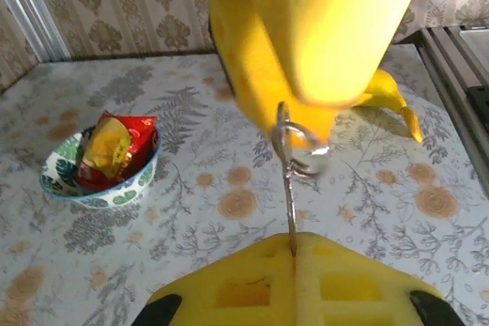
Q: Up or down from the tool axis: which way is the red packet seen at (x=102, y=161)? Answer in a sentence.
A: In the gripper frame, the vertical direction toward the red packet seen at (x=102, y=161) is down.
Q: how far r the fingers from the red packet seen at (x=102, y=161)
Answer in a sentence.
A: The straight-line distance between the gripper tips and the red packet seen at (x=102, y=161) is 14.0 inches.
